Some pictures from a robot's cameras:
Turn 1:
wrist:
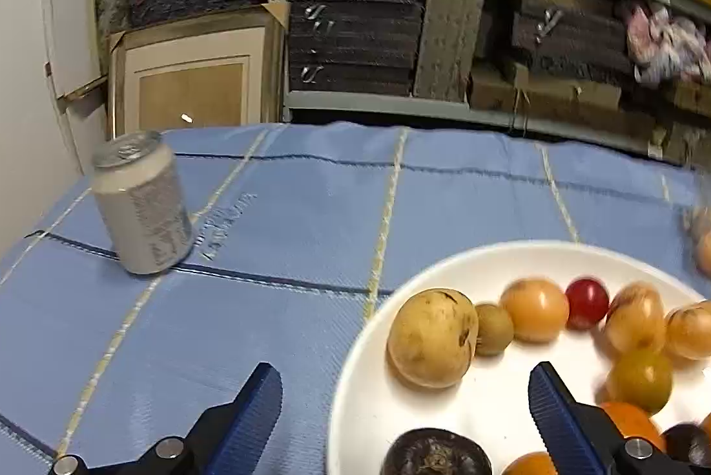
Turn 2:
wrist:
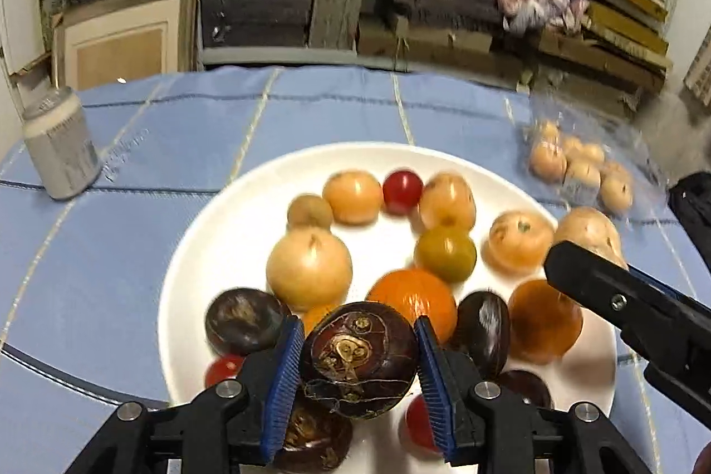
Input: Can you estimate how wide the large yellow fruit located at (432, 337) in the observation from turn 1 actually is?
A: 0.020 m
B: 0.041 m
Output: B
